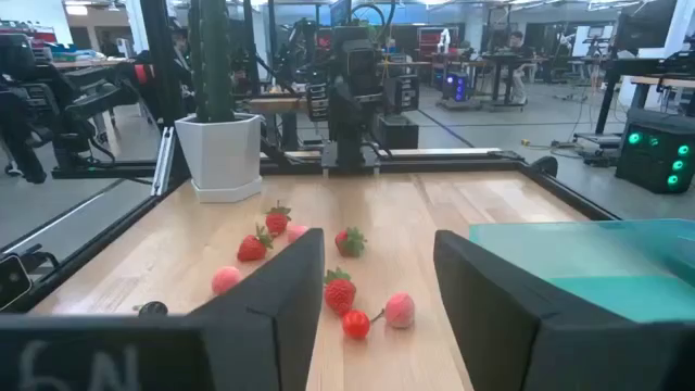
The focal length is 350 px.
The TCP, moving up or down in the tool frame to center on the small red round fruit at column 355, row 319, needs to go 16.3 cm down.
Lining up the fingers on the pink fruit at column 399, row 314 means moving them 3.8 cm right and 16.6 cm down.
The left/right gap between the gripper fingers and the small red round fruit at column 355, row 319 measures 0.3 cm left.
The left/right gap between the gripper fingers and the small red strawberry at column 351, row 240 measures 0.6 cm left.
Along where the gripper points, the separation between its tips and the pink fruit at column 399, row 314 is 17.4 cm.
